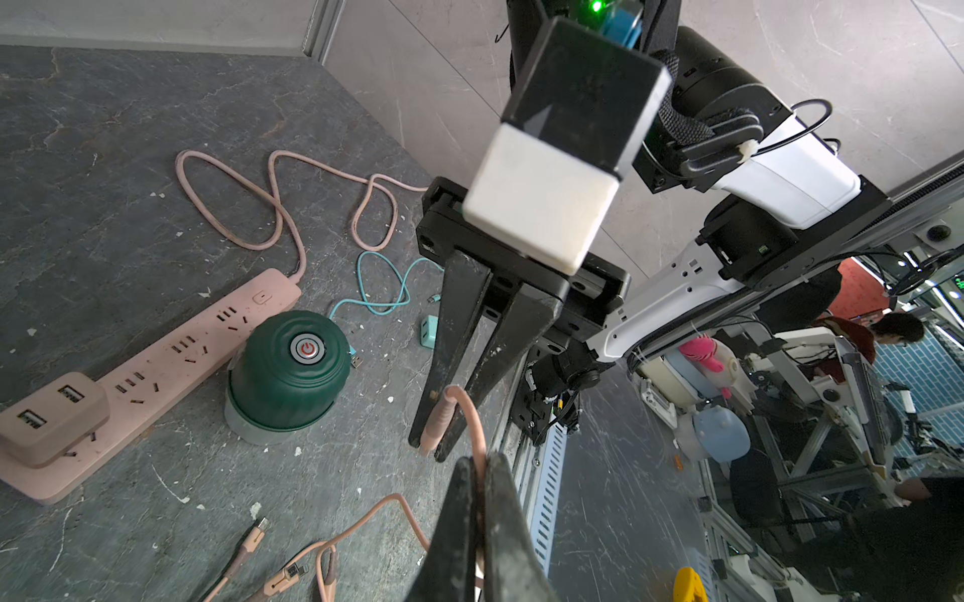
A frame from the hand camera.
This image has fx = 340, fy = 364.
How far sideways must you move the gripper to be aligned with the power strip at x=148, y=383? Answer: From here, 26.4 centimeters left.
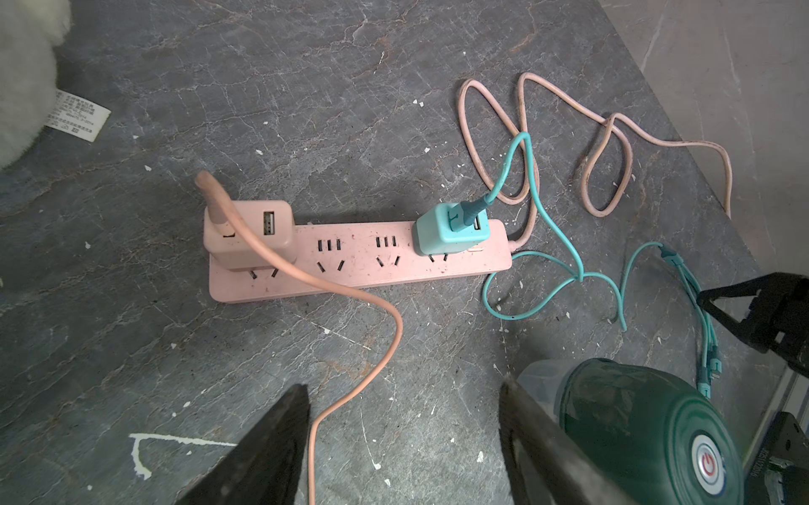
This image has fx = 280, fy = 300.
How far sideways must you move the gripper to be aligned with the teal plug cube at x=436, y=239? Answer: From here, 2.2 centimeters right.
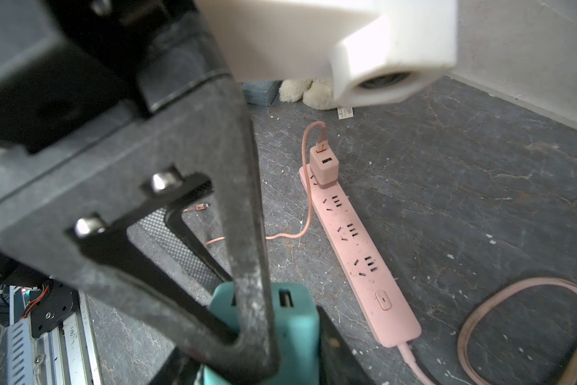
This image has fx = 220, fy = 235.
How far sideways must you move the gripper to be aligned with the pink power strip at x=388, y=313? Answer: From here, 13.2 centimeters right.
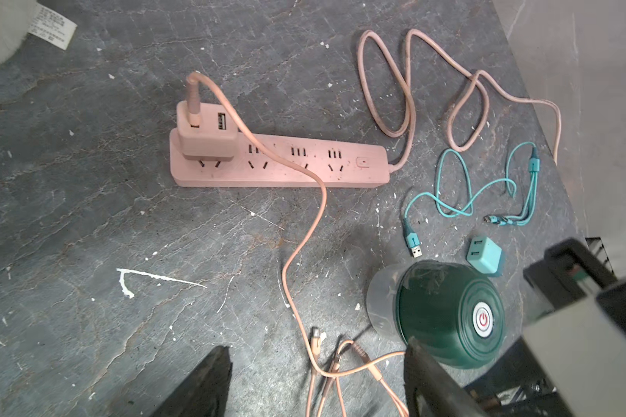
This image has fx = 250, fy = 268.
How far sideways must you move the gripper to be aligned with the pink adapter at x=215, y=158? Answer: From here, 8.6 centimeters left.
